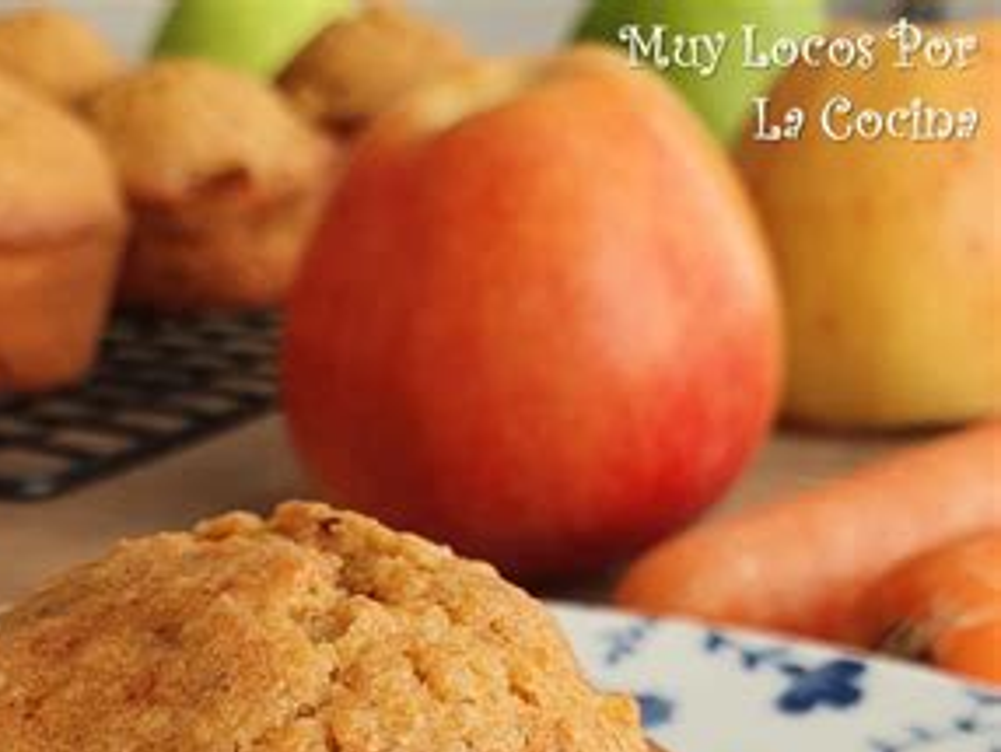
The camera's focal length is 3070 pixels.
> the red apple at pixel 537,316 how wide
approximately 0.074 metres
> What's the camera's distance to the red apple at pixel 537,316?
approximately 0.458 metres
